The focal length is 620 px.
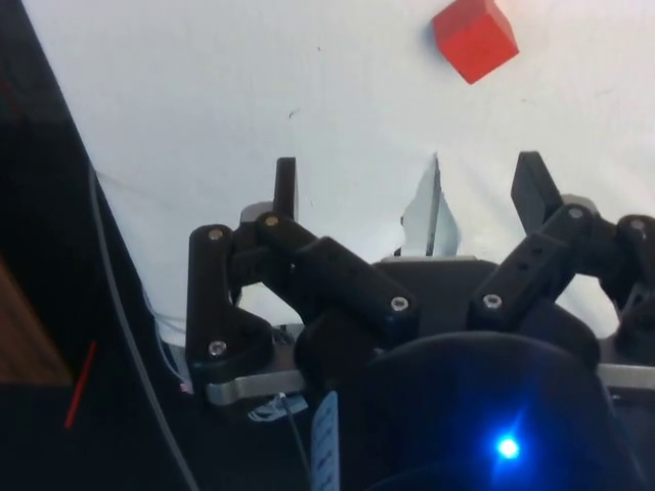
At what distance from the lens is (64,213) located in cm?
136.2

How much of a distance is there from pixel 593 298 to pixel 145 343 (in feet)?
2.414

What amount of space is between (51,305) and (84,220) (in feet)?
0.689

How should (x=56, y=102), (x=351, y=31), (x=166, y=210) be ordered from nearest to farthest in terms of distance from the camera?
(x=351, y=31) < (x=166, y=210) < (x=56, y=102)

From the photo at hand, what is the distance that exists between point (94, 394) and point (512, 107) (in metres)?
0.867

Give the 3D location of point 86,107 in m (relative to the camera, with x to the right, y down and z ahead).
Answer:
(-0.244, -0.150, 0.631)

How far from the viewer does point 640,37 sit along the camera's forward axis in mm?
554

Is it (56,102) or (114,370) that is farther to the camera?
(56,102)

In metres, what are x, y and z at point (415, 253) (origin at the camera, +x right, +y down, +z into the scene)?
(0.106, -0.004, 0.770)

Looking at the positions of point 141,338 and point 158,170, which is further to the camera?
point 141,338

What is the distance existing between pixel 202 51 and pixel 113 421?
737 mm

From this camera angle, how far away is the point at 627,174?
666 mm

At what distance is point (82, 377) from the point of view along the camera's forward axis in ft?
3.684

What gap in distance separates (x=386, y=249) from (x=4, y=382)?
2.494ft

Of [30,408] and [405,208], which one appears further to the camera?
[30,408]

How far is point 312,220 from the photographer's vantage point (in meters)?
0.734

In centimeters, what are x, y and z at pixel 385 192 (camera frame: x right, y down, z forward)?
(6.3, -7.2, 69.9)

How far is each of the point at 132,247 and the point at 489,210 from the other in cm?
43.6

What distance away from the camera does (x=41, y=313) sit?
121.2 centimetres

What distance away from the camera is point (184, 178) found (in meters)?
0.695

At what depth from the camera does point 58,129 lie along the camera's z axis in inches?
59.30

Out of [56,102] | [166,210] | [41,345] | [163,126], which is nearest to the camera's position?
[163,126]

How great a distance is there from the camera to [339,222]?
73.5 centimetres
